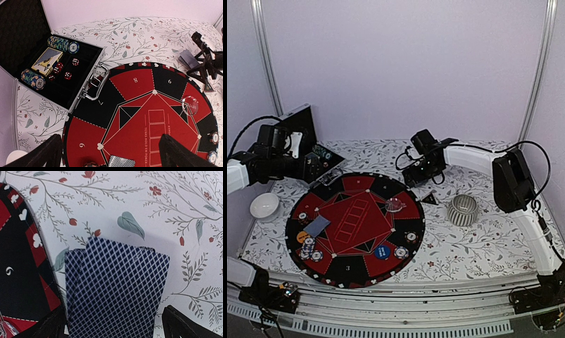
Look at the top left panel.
> Is the deck at pixel (47, 61) positioned less than 200 millimeters from the arm's fingertips? Write 1 for yes and 0 for no.
0
> Relative to the hand, does the open case at pixel (21, 31) fall on the left or right?
Left, no doubt.
> Depth of the open case at pixel (21, 31) from the viewer? Measure in millimeters.
It's 238 millimeters away.
